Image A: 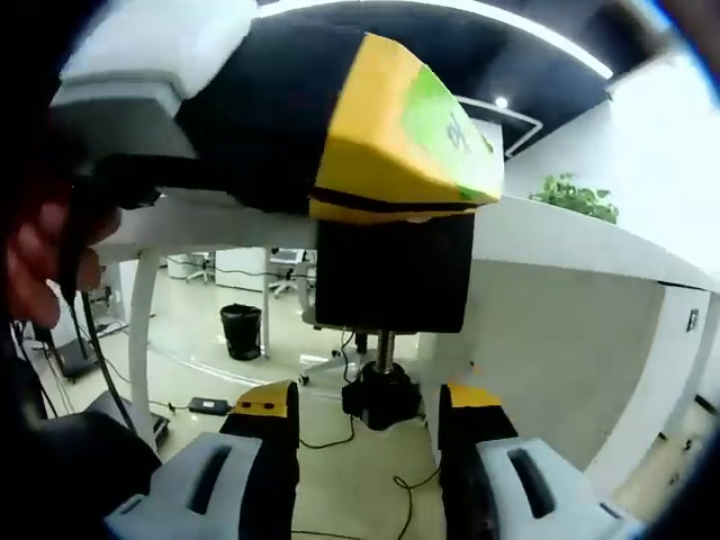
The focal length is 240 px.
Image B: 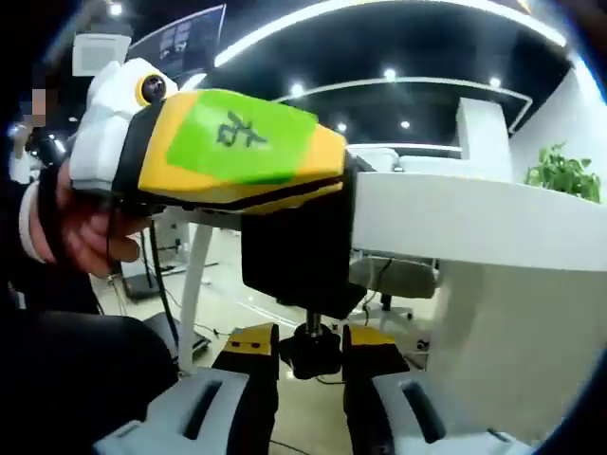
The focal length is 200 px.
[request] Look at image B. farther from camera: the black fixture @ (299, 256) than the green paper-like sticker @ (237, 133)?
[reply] yes
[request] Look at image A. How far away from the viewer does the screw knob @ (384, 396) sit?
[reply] Maybe 94 millimeters.
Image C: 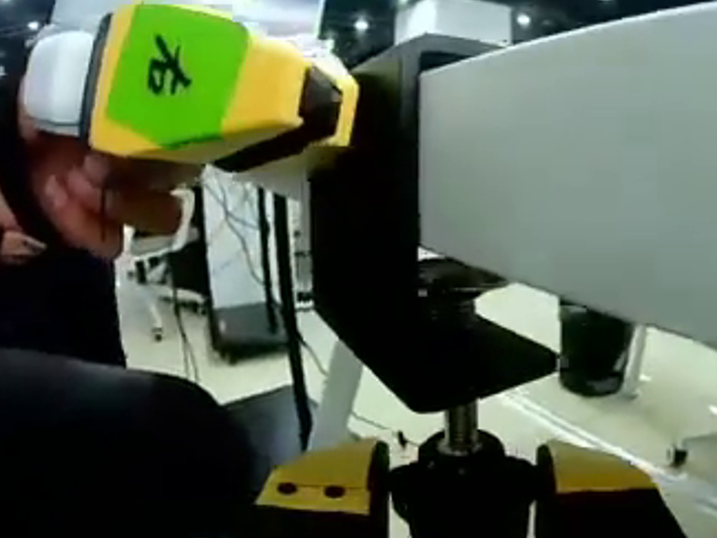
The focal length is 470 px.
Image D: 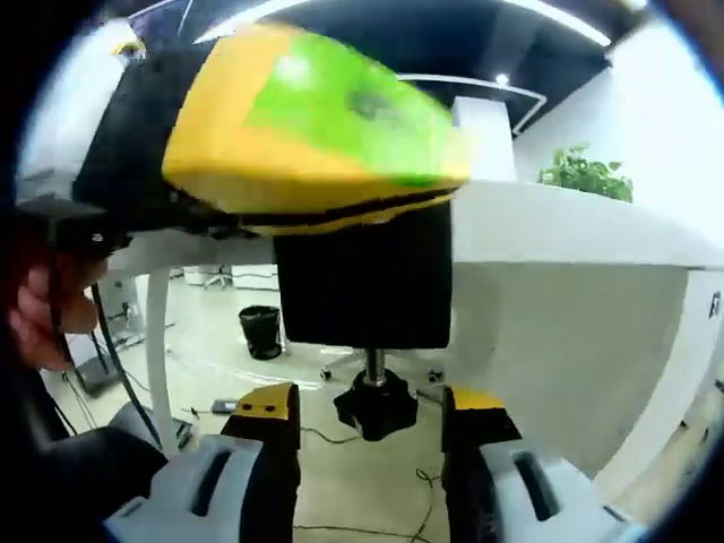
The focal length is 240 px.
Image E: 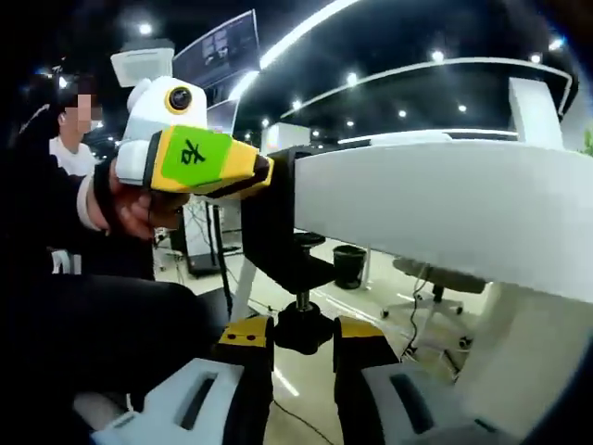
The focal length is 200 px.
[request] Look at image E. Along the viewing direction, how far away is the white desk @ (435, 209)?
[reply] About 31 millimeters from the camera.
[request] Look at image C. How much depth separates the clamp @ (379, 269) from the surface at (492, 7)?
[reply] About 4626 millimeters.
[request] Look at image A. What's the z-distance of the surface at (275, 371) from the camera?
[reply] Maybe 1138 millimeters.
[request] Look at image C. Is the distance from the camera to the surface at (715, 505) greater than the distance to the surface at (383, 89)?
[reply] yes
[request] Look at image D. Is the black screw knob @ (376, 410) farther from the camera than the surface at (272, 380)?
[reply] no
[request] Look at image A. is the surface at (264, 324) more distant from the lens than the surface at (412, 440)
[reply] yes
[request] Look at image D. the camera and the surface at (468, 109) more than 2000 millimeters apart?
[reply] yes
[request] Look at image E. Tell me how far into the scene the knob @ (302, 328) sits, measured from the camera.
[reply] It's about 97 millimeters away.
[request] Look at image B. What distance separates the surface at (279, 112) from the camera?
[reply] Estimated at 35 millimeters.
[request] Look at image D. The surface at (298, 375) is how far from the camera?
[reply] The surface at (298, 375) sits about 1130 millimeters away.
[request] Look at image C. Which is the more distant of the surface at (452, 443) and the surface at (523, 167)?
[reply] The surface at (452, 443).
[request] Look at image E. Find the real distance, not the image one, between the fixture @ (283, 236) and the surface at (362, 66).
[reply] Close to 3539 millimeters.
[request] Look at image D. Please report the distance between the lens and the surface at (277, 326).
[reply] That's 1316 millimeters.
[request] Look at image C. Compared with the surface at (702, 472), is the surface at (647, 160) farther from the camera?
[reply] no
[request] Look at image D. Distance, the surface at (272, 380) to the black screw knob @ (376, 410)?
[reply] 1207 millimeters or so.
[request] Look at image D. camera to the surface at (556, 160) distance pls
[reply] It's 620 millimeters away.
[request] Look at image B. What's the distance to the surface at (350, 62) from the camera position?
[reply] About 2123 millimeters.
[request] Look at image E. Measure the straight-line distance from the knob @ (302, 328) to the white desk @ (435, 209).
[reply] Approximately 93 millimeters.
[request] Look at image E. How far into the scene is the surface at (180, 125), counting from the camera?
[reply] Approximately 55 millimeters.
